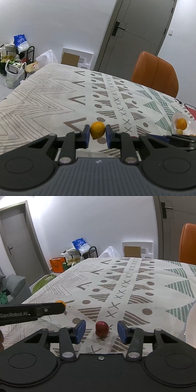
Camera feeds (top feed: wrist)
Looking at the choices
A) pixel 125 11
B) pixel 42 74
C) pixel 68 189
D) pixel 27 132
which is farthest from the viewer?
pixel 125 11

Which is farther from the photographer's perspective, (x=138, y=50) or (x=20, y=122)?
(x=138, y=50)

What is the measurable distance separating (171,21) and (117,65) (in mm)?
1220

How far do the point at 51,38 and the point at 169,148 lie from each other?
1.753m

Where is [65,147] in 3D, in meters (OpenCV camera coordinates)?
(-0.023, 0.035, 0.073)

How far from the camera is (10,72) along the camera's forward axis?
1.176m

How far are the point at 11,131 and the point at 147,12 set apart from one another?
6.169 feet

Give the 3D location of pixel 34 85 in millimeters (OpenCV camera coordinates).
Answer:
(-171, -34, 266)

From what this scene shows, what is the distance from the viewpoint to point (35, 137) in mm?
156

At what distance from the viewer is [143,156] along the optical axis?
2.91 inches

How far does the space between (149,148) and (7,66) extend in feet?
5.751

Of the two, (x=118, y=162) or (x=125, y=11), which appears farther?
(x=125, y=11)

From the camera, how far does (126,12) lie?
1192mm

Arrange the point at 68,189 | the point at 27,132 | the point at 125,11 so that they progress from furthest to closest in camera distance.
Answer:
the point at 125,11, the point at 27,132, the point at 68,189

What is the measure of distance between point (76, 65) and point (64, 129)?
1507 mm

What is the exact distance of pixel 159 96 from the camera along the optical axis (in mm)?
465

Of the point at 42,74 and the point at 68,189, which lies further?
the point at 42,74

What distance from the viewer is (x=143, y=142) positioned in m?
0.080

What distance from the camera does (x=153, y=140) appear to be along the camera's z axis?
8.3cm

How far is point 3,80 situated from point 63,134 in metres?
1.874

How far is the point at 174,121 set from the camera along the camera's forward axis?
0.917 feet

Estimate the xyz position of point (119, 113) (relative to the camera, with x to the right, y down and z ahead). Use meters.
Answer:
(0.052, 0.038, 0.269)

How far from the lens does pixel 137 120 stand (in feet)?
0.875
